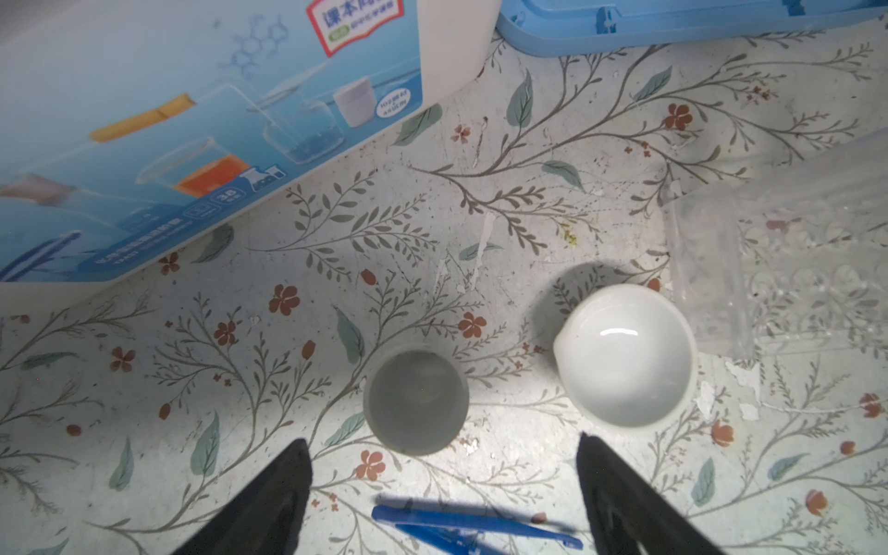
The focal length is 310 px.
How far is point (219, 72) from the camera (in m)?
0.092
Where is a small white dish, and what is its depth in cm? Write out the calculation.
Pixel: (624, 342)
Edge pixels: (562, 382), (693, 336)
Span in the image = √((693 − 562)² + (382 − 336)²) = 139 px
Actual span ≈ 6.5 cm
Depth = focal length × actual span ÷ span in the image = 310 × 6.5 ÷ 139 = 14.5 cm
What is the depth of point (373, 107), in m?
0.145
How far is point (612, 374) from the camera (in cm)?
16.3
